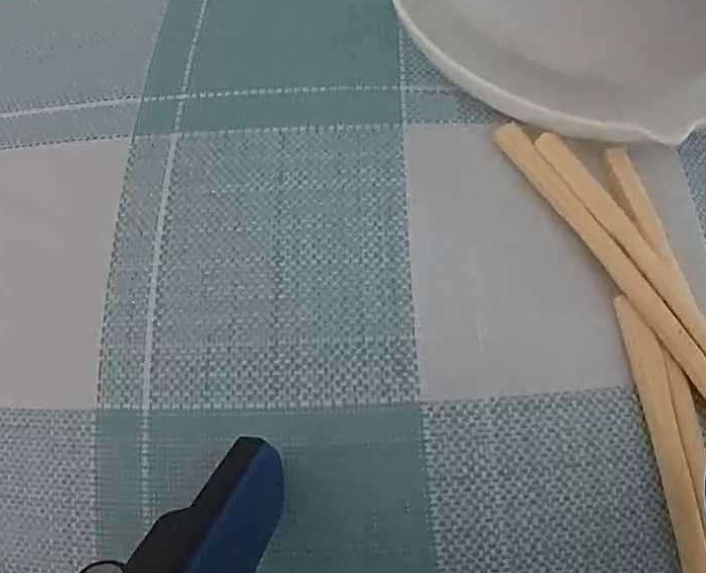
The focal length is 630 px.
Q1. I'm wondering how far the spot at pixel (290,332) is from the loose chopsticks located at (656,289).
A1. Roughly 8 cm in a straight line.

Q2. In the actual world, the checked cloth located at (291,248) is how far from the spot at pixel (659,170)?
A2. Just about 9 cm.

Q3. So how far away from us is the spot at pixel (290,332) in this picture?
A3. Around 13 cm.

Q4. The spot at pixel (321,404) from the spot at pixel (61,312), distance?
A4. Straight line: 7 cm.

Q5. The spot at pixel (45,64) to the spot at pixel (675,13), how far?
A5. 17 cm or so.

